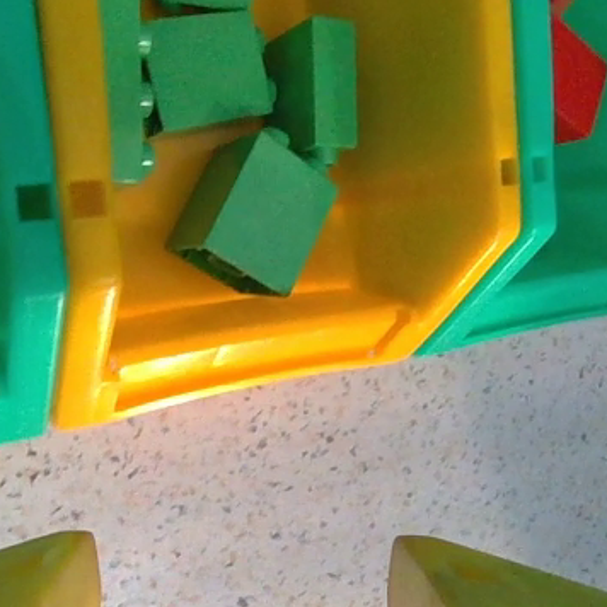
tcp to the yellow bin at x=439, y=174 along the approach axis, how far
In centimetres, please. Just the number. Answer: 12.2
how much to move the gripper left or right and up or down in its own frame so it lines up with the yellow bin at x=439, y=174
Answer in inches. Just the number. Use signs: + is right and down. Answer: 2.2, -1.0
